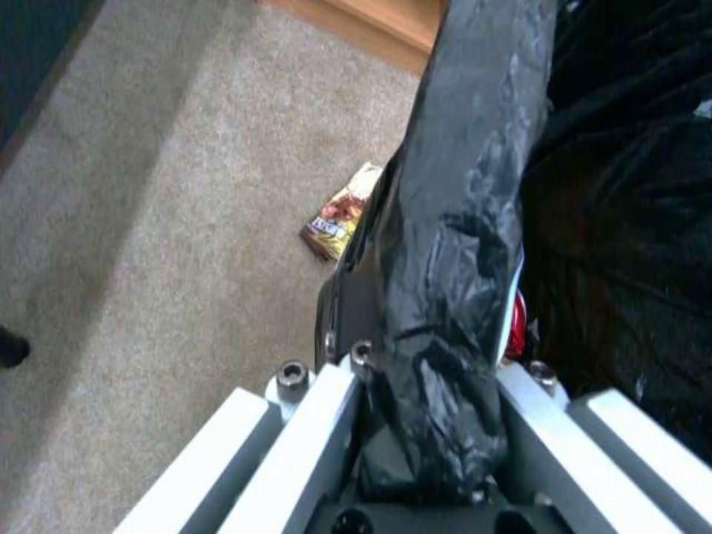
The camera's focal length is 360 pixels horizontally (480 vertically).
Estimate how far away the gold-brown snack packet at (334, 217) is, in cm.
58.0
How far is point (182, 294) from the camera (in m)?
0.494
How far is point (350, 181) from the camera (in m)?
0.636
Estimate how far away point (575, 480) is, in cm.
6.1
